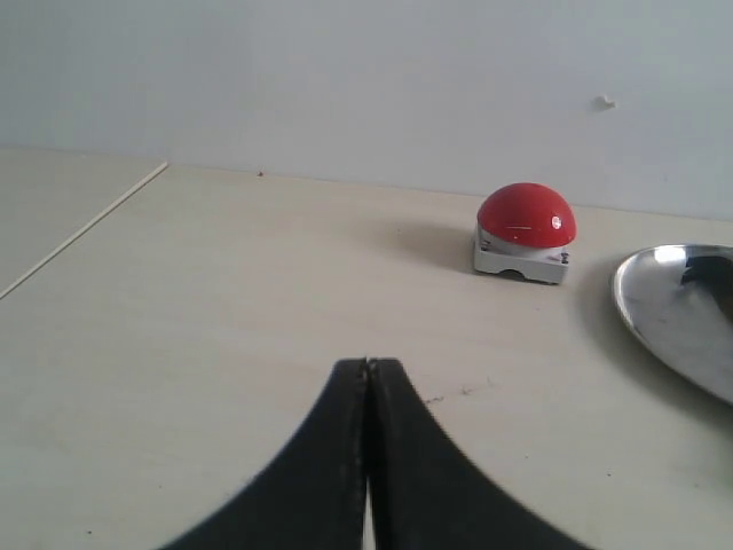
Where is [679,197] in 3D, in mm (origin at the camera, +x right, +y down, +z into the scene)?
(391, -64, 706)

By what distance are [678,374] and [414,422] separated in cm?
40.9

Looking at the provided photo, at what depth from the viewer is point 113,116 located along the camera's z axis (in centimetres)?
77.0

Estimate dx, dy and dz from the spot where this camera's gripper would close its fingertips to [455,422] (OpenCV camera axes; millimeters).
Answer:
(59, 84, 259)

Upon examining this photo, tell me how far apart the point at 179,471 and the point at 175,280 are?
0.221m

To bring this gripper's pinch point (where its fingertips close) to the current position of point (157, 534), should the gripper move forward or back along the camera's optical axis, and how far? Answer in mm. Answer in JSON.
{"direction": "forward", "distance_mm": 188}

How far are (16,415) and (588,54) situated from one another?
0.638 m

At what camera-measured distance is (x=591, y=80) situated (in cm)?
65.1

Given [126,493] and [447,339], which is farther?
[447,339]

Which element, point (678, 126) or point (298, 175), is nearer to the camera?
point (678, 126)

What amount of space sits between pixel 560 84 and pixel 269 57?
348 millimetres

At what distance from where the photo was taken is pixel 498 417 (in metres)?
0.383

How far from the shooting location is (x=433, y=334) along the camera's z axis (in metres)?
0.460

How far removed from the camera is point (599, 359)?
1.431ft

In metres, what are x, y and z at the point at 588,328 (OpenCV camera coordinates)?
(0.185, 0.065, 0.469)

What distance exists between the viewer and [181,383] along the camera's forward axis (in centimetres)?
40.7

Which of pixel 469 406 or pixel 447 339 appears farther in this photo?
pixel 447 339

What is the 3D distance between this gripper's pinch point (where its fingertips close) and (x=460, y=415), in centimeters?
28.5

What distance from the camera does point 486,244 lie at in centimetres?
54.3

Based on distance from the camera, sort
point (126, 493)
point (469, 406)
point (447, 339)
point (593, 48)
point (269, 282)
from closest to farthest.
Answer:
point (126, 493) < point (469, 406) < point (447, 339) < point (269, 282) < point (593, 48)

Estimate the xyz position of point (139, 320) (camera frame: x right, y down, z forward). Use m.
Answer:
(-0.188, 0.059, 0.472)

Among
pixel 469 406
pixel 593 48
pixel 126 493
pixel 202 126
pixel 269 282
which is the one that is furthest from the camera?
pixel 202 126

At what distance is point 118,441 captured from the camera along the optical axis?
14.22 inches

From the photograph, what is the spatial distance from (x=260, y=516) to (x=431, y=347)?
1.274 ft

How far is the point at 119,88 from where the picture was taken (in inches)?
29.37

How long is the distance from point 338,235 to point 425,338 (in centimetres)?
19.0

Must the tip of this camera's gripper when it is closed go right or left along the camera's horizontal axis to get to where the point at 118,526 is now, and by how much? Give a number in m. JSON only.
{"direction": "left", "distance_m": 0.136}
